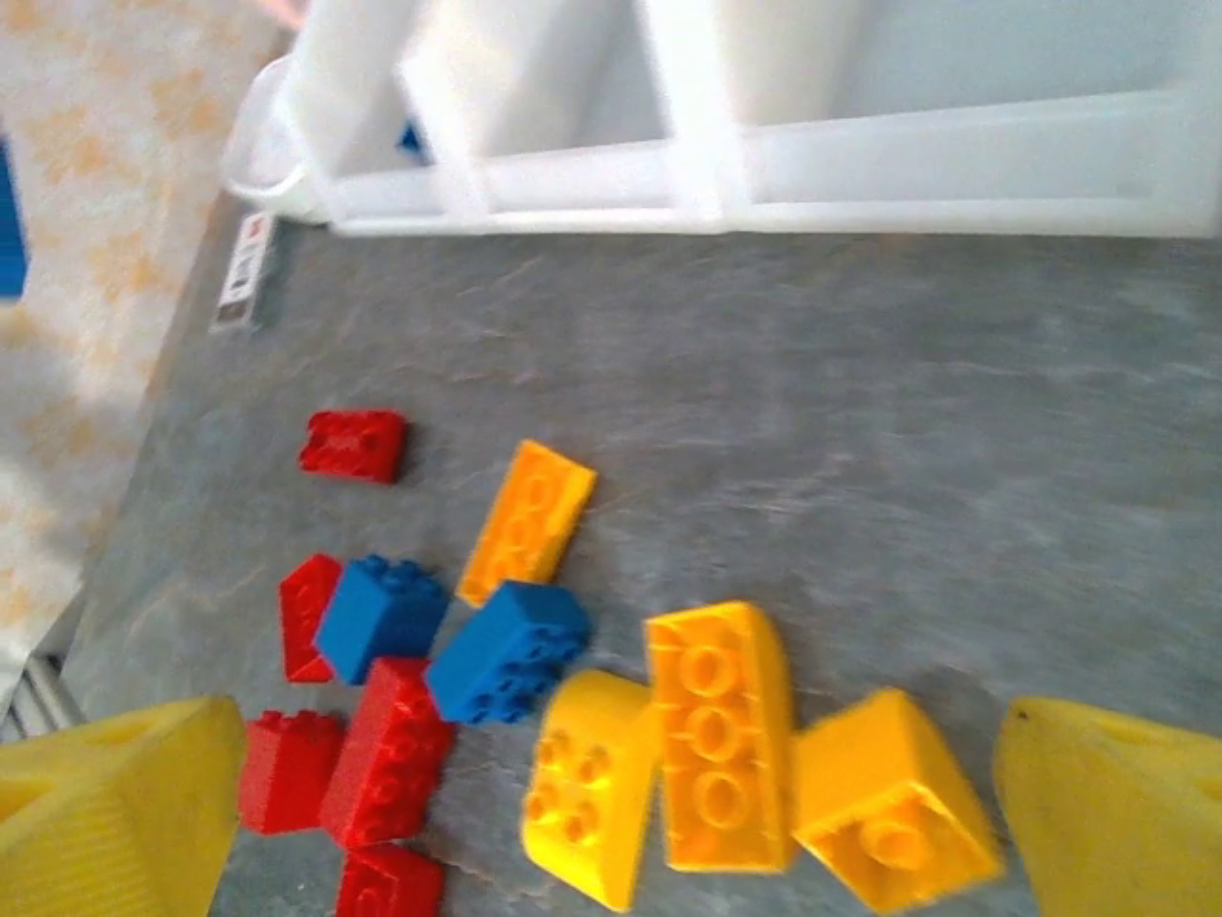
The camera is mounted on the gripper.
If your gaze crosses the photo side to side and lands on the yellow lego at (722, 702) earlier than the blue lego at (506, 658), which edge is it heading toward, right or left?
a. right
b. left
b.
If the yellow lego at (722, 702) and the blue lego at (506, 658) are sorted by x with reverse=False, which ends up last, the blue lego at (506, 658) or the yellow lego at (722, 702)?
a. the blue lego
b. the yellow lego
b.
